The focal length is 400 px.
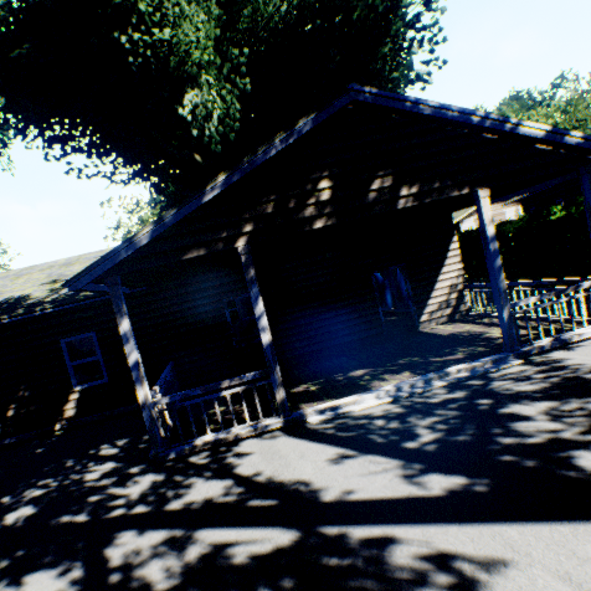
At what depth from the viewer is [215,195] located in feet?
22.8

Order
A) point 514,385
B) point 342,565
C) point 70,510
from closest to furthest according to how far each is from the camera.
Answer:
1. point 342,565
2. point 70,510
3. point 514,385

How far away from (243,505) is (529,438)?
387 centimetres

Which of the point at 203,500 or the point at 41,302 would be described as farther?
the point at 41,302

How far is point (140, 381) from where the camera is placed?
7.09m

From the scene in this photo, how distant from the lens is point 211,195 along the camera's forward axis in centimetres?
688

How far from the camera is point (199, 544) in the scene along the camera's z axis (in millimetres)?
4489

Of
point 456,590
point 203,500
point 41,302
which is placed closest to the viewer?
point 456,590

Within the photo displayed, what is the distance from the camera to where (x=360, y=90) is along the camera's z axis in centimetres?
737

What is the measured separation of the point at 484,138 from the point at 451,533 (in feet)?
24.7

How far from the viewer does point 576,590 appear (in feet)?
10.1

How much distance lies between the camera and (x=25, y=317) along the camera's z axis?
32.9ft

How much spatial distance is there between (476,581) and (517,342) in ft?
20.9

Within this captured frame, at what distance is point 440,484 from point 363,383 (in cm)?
431

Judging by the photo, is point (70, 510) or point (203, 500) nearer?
point (203, 500)

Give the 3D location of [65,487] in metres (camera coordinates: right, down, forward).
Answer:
(-4.35, 3.62, 6.97)

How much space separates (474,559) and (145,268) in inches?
248

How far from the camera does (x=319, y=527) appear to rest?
4.40 metres

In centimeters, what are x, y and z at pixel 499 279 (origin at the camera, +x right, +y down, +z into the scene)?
(417, -29, 863)

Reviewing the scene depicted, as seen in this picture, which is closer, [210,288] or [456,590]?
[456,590]

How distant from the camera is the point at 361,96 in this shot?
746 centimetres

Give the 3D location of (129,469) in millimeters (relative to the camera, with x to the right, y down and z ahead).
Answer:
(-3164, 3327, 7159)

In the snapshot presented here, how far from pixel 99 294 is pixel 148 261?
4171mm
